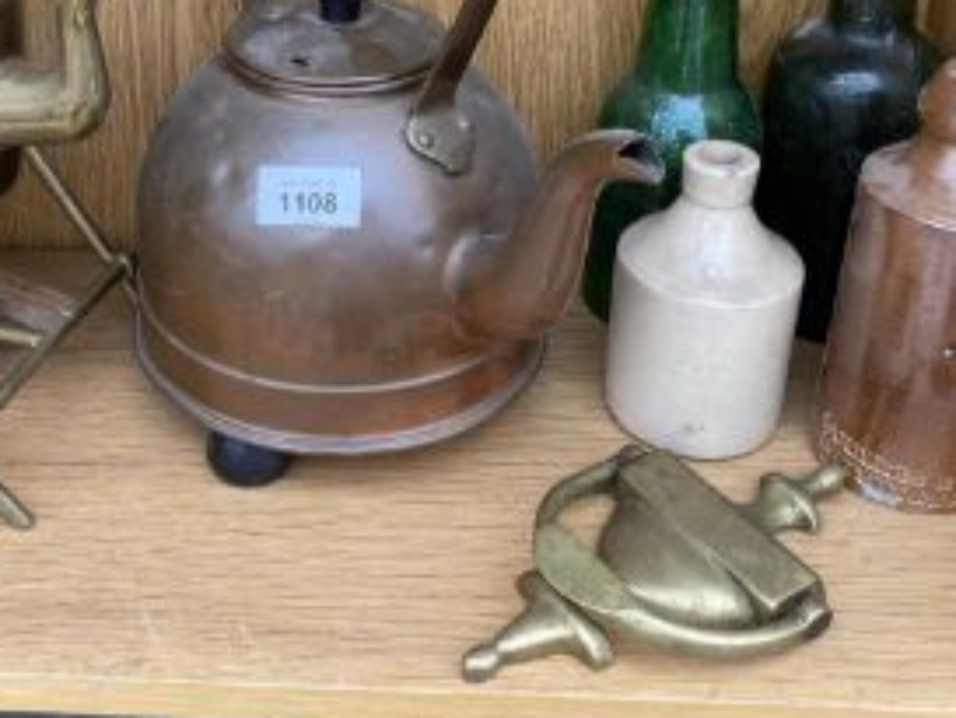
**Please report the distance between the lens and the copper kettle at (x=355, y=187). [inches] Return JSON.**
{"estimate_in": 28.4}

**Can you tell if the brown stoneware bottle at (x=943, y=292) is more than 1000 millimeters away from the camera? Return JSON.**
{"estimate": false}

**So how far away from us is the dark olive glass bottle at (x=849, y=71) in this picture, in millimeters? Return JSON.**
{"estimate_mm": 821}

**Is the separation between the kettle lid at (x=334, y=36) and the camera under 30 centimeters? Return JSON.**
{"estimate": false}

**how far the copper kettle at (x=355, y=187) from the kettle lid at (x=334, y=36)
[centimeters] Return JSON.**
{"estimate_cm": 6.7}

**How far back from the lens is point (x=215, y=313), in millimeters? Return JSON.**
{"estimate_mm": 749}

